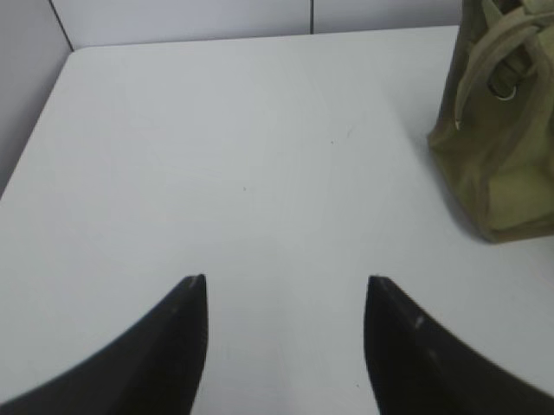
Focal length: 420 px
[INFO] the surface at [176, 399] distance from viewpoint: 9.1 cm
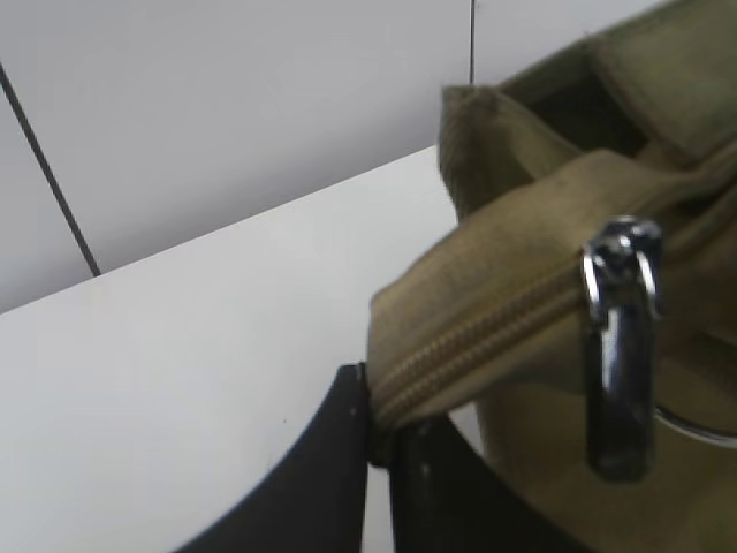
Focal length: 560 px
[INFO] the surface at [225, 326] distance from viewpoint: 35.5 cm
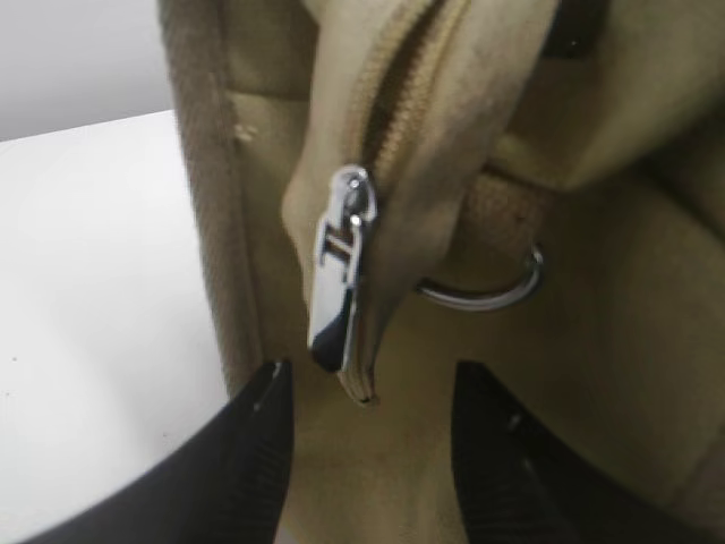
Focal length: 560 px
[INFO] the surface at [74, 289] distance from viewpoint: 26.3 cm
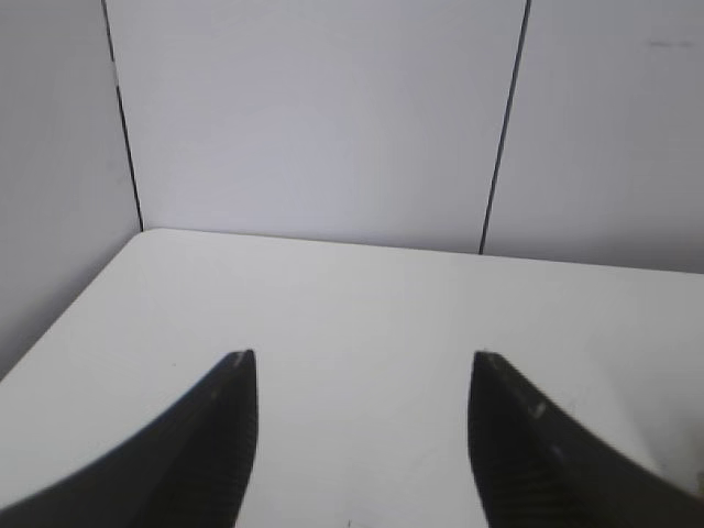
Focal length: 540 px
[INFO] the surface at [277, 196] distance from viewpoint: 62.8 cm
